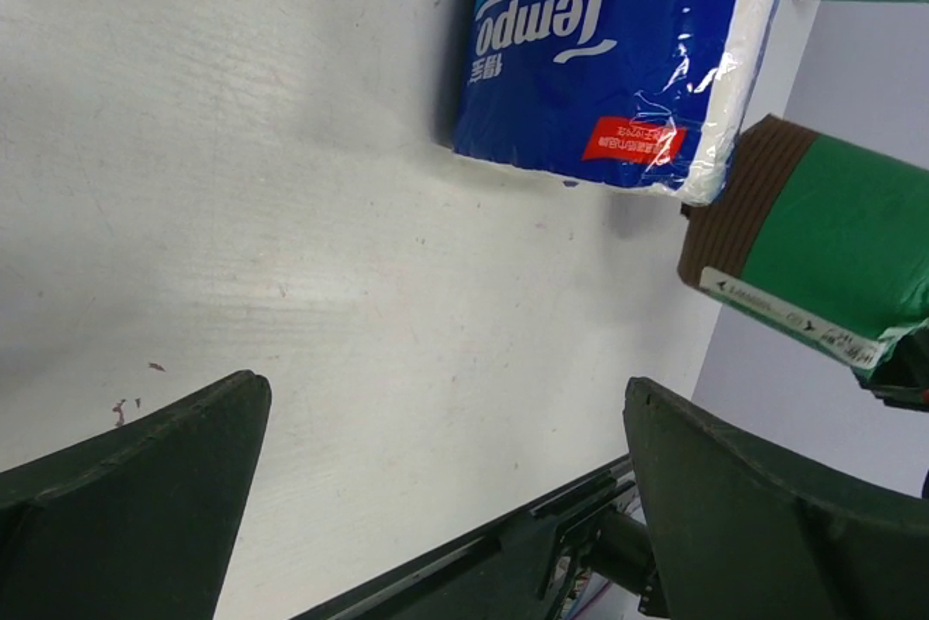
Distance from the claw tips to the green roll near (829, 245) is estimated at 0.261 m.
